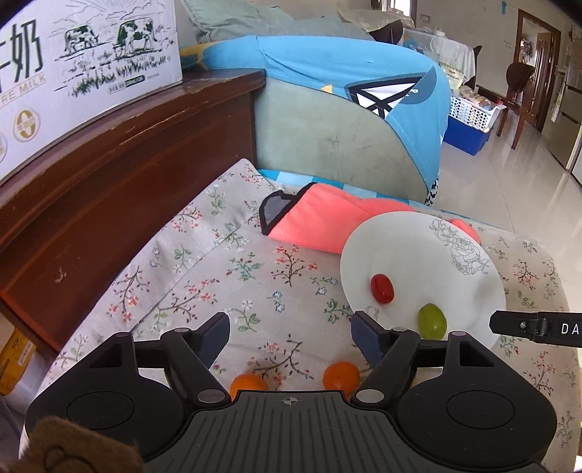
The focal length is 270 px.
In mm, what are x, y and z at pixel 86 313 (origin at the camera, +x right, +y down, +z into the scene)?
(-214, 65, 218)

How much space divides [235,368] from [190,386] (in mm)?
163

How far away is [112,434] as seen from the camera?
1.55 inches

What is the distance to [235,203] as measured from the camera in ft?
1.211

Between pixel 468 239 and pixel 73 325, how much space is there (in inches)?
18.63

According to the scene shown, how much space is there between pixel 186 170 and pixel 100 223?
13.3 centimetres

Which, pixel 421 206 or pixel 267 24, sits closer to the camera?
pixel 421 206

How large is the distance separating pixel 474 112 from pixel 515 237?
135.5 centimetres

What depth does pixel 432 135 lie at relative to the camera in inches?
13.05

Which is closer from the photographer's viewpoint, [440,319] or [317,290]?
[440,319]

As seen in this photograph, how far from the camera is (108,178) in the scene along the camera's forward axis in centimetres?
20.9

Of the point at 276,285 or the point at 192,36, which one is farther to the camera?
the point at 192,36

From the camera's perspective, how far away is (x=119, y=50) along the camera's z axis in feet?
0.630

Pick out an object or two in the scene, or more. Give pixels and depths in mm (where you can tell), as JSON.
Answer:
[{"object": "milk carton box", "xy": [73, 55]}, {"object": "blue cushion", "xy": [315, 60], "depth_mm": 327}, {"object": "red cherry tomato", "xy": [382, 288], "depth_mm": 247}, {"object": "white plate", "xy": [418, 247], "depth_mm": 303}, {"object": "pink cloth", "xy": [327, 222], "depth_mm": 317}, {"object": "dark wooden cabinet", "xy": [109, 175], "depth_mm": 209}]

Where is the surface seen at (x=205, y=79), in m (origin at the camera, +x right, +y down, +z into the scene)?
(-0.123, -0.246, 0.318)

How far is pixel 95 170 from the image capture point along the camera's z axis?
19.1 centimetres

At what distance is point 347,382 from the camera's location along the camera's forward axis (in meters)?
0.186

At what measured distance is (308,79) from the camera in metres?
0.352
